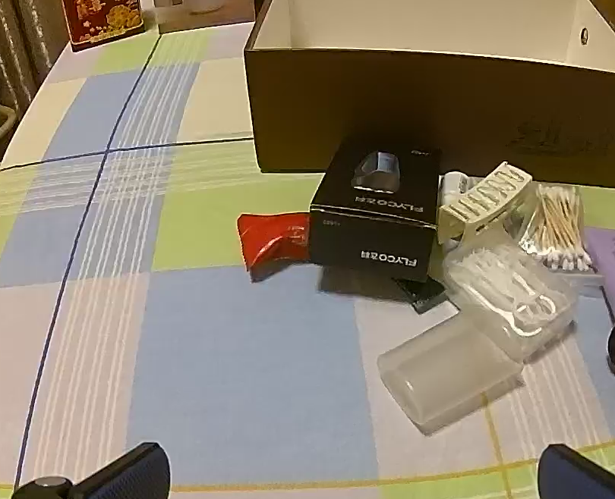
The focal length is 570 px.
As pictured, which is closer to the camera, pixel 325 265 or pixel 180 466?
pixel 180 466

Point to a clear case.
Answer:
(445, 375)

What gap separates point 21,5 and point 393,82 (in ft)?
5.28

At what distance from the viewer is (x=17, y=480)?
11.61 inches

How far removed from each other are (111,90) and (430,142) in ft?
1.27

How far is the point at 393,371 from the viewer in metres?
0.33

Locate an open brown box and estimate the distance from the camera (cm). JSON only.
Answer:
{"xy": [457, 125], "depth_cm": 44.1}

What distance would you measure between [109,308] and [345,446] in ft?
0.66

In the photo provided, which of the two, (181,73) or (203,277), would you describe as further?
(181,73)

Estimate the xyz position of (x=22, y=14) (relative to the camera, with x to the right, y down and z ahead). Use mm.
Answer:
(-915, -770, 1534)

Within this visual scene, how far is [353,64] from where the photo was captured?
41.1 centimetres

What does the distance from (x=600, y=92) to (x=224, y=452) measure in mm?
383

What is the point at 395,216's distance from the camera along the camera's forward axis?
13.49 inches

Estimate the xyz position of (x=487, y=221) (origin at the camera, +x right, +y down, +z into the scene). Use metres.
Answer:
(0.125, -0.021, 0.382)

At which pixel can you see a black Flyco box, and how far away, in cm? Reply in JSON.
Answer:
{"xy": [377, 215], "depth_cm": 34.5}

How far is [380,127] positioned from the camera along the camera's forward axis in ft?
1.48

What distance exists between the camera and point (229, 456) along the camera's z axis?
306 millimetres

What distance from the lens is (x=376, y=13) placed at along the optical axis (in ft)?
2.02

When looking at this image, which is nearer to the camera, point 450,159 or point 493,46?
point 450,159

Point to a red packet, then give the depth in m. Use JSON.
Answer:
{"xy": [270, 233], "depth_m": 0.401}

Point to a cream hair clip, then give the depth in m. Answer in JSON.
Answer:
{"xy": [482, 197], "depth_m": 0.393}

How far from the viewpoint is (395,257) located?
355mm
